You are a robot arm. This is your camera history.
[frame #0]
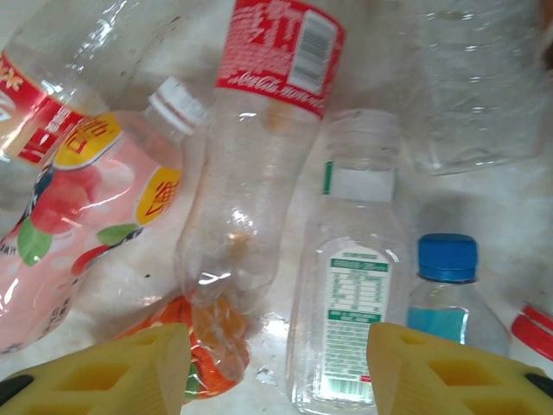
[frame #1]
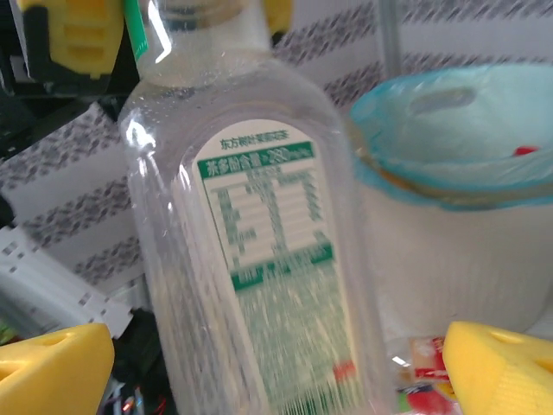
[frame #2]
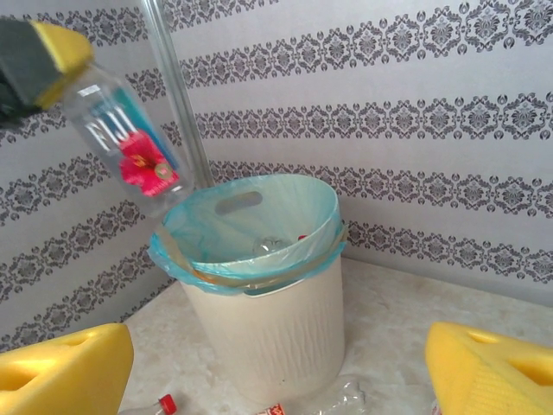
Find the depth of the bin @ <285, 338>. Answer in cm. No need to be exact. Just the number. 45
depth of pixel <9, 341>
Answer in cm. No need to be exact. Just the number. 67
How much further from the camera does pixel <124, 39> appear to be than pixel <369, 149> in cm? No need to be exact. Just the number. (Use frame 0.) 3
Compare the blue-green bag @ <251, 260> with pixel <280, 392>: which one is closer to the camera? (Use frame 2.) blue-green bag @ <251, 260>
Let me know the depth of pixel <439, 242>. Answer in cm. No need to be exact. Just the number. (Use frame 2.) 69
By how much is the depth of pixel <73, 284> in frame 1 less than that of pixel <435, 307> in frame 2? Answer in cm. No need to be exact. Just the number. 22
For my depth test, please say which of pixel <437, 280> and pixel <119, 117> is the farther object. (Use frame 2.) pixel <437, 280>
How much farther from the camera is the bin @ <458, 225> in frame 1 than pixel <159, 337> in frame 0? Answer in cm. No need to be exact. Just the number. 25
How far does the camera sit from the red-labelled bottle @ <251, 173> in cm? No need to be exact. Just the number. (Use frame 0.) 19
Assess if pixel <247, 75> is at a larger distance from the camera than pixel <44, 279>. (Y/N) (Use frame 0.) N.
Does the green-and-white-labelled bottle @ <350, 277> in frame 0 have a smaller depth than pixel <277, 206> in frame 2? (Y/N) Y.
